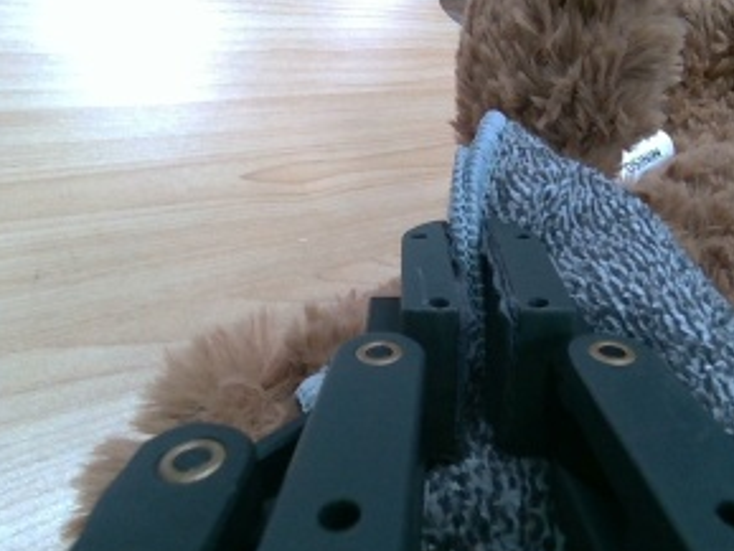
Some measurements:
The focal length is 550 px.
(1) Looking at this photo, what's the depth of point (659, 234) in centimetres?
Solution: 10.8 centimetres.
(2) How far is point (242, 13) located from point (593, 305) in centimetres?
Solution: 27.8 centimetres.
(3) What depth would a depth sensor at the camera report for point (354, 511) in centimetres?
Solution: 5.3 centimetres.
